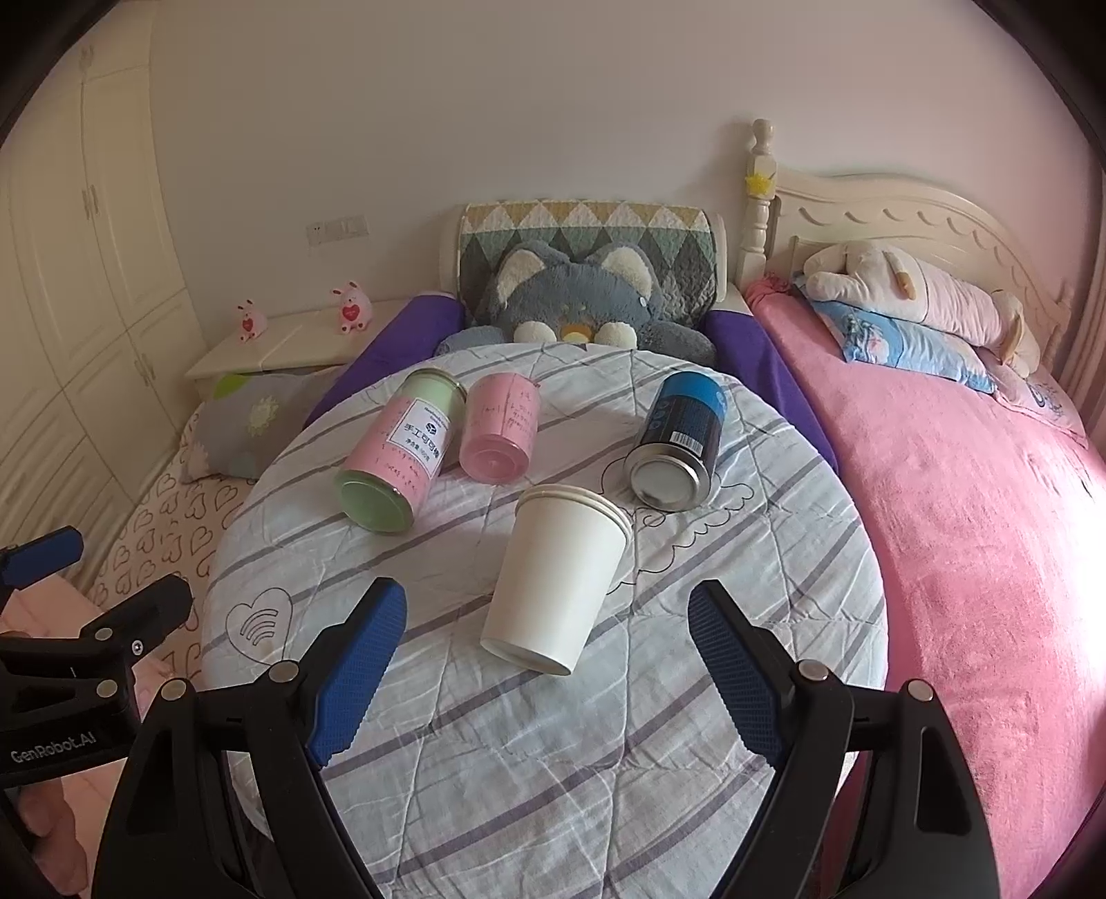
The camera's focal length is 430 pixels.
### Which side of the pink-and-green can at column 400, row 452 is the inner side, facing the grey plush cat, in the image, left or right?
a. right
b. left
a. right

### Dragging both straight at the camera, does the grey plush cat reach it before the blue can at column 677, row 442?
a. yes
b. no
b. no

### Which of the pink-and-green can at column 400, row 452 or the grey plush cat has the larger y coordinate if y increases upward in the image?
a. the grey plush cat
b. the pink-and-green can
a. the grey plush cat

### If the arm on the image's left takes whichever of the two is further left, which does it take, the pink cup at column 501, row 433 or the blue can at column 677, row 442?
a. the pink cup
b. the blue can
a. the pink cup

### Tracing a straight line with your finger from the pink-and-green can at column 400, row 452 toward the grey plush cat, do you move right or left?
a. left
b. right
b. right

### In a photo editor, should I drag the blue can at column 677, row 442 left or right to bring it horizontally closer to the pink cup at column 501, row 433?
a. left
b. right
a. left

